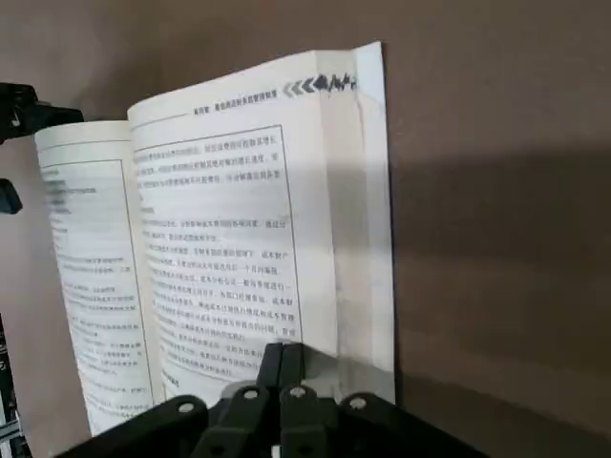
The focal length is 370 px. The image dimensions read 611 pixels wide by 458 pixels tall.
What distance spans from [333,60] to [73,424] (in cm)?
67.7

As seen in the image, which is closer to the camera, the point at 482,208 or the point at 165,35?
the point at 482,208

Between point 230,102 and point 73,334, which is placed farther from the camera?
point 73,334

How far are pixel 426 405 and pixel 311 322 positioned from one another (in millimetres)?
50

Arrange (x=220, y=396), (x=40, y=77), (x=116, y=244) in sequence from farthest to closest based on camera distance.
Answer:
(x=40, y=77) → (x=116, y=244) → (x=220, y=396)

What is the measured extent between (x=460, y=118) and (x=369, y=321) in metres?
0.074

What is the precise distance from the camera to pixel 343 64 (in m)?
0.124

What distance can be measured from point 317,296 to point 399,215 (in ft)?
0.145

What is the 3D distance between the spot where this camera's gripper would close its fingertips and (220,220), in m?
0.067

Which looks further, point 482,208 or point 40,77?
point 40,77

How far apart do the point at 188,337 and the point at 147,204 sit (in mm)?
74

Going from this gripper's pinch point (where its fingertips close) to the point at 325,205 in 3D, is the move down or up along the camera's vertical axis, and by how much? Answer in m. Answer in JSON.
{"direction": "up", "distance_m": 0.064}

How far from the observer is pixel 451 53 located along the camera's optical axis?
0.342 feet

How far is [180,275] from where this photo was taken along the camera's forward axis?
189mm

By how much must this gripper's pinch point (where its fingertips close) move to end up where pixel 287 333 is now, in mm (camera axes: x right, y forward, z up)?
(1, -3, 12)

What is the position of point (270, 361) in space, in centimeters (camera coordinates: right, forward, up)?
(-1.3, 13.3, -4.7)

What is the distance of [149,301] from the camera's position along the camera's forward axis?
235 mm

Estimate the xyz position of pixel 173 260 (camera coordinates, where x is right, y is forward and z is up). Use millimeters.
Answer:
(-69, 191, -16)

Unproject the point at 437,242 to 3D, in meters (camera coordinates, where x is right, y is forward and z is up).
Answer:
(0.041, 0.115, -0.004)

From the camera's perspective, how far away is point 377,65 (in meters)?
0.118

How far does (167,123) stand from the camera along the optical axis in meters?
0.175

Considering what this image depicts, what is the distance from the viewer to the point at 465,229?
0.109 metres

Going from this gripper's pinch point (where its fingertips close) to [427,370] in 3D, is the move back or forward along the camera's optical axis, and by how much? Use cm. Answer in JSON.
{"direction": "back", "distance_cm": 3.1}

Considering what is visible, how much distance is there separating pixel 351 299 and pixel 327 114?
6.7 cm

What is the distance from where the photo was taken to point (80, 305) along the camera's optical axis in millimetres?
256

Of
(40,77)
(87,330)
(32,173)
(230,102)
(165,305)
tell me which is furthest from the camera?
(32,173)

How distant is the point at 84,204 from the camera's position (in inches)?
9.34
